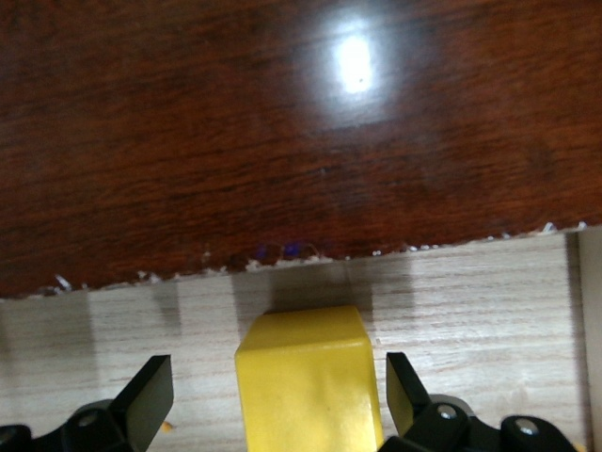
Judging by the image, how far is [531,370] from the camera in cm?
17.3

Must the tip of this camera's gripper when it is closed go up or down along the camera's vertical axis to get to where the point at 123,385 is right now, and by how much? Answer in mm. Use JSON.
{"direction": "down", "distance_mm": 20}

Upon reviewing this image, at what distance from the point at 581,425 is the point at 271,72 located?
8.29 inches

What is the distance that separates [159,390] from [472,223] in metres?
0.124

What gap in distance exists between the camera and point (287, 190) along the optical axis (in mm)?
88

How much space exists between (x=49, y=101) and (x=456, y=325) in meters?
0.179

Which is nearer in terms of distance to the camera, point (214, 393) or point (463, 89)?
point (463, 89)

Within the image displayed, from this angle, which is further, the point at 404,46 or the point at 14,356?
the point at 14,356

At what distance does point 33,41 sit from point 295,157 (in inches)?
2.89

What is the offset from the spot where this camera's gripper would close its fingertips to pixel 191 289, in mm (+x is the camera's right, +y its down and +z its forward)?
(-44, -29, 15)

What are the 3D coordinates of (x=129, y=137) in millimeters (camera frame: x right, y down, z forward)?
(-43, -23, 90)

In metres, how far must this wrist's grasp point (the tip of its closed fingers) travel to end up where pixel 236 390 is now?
0.034

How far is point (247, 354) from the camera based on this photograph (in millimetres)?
130

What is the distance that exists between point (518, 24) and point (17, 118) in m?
0.126

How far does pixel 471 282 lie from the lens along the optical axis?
0.173 metres

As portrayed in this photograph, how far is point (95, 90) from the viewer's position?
0.091 meters

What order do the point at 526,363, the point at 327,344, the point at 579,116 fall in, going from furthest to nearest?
the point at 526,363
the point at 327,344
the point at 579,116

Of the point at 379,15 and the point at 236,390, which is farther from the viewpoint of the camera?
the point at 236,390

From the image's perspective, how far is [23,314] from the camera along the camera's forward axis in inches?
7.18

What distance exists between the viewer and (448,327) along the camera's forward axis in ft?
0.572

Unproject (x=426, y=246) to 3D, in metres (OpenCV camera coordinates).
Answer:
(0.029, 0.004, 0.086)

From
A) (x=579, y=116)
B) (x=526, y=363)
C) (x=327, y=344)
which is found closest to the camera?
(x=579, y=116)

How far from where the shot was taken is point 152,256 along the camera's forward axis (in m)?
0.089

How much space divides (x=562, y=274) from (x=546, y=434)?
0.104 metres

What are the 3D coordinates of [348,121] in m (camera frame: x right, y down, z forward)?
(0.011, -0.025, 0.087)

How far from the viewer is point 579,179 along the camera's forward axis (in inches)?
3.34

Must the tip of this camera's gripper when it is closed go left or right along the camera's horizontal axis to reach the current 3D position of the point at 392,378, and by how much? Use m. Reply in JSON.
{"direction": "right", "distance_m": 0.044}
